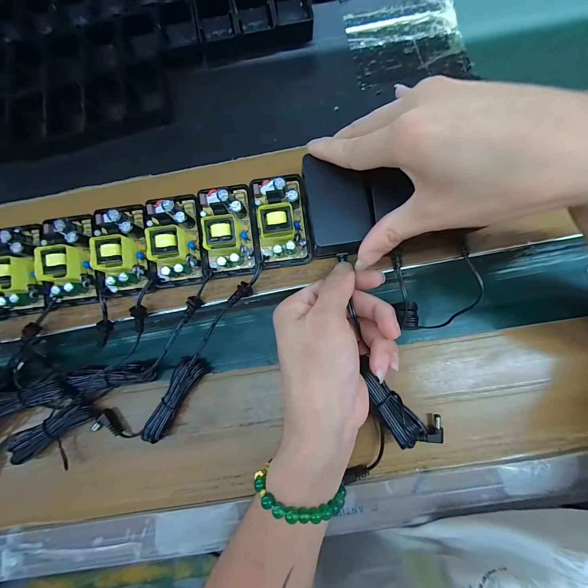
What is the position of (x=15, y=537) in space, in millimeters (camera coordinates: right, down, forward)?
(-235, 206, 246)

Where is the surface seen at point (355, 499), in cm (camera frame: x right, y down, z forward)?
(4.9, 16.3, 23.2)

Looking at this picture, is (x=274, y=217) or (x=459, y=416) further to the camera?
(x=459, y=416)

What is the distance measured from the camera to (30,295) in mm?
223

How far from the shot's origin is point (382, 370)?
0.590 feet

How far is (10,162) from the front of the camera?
0.333m

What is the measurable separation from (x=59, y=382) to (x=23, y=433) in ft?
0.190

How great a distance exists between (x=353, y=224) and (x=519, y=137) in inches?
3.99

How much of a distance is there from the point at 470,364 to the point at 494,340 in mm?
31

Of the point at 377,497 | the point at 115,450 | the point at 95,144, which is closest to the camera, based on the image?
the point at 377,497

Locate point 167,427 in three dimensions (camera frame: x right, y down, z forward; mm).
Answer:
(-110, 116, 254)

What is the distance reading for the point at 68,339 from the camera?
0.993 feet

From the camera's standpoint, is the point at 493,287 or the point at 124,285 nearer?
the point at 124,285

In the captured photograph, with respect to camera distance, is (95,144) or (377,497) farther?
(95,144)

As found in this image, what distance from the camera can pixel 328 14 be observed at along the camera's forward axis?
1.151 feet

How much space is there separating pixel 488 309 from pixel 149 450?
1.092ft

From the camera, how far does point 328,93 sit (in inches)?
12.83

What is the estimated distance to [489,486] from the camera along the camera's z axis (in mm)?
228

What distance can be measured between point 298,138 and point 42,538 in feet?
1.431

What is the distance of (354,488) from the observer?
0.234 m

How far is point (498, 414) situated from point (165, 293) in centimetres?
29.9

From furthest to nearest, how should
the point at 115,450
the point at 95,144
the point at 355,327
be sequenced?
the point at 95,144, the point at 115,450, the point at 355,327

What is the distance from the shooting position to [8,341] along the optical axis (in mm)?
251
